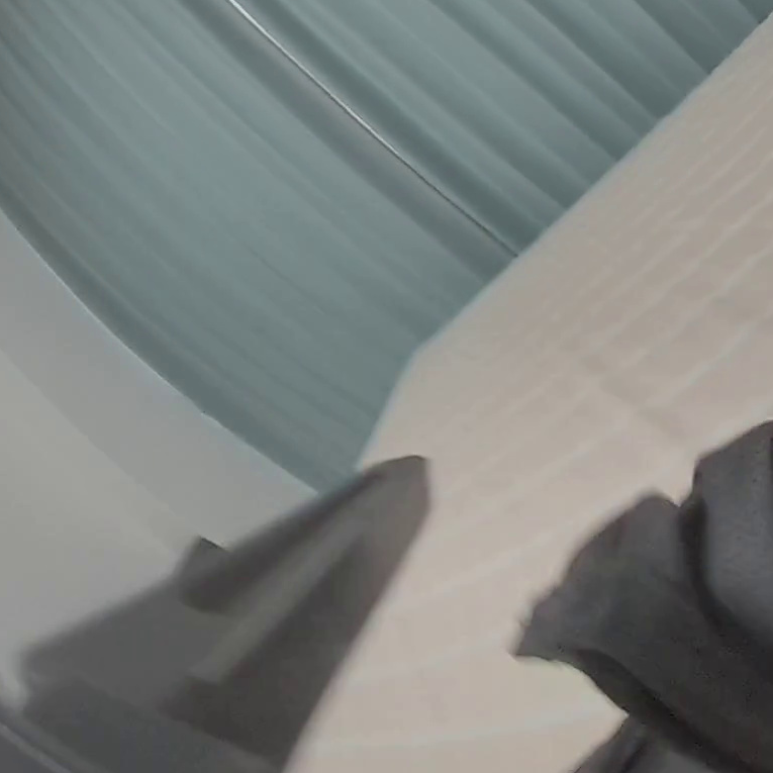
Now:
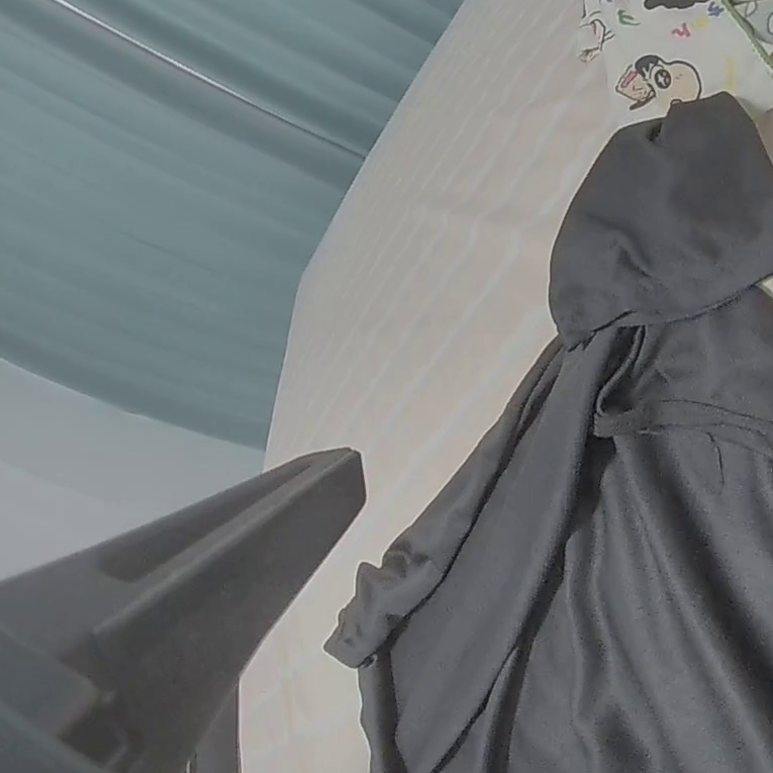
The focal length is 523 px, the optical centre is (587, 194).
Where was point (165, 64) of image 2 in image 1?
[341, 108]
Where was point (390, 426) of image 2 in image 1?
[502, 648]
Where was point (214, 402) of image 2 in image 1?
[292, 434]
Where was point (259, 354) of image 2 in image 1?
[351, 405]
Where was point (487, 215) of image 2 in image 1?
[693, 451]
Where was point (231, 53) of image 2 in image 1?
[409, 116]
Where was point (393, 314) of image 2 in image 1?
[531, 499]
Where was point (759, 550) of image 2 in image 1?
out of view
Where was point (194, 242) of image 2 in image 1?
[322, 282]
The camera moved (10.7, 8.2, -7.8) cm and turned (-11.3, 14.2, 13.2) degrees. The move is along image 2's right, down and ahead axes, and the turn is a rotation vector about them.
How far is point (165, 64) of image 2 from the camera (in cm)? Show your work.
In image 1: (341, 108)
Lens distortion: too large to triangulate
Depth ≈ 127.1 cm
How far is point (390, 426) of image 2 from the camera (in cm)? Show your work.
In image 1: (502, 648)
Lens distortion: too large to triangulate
Depth ≈ 45.1 cm
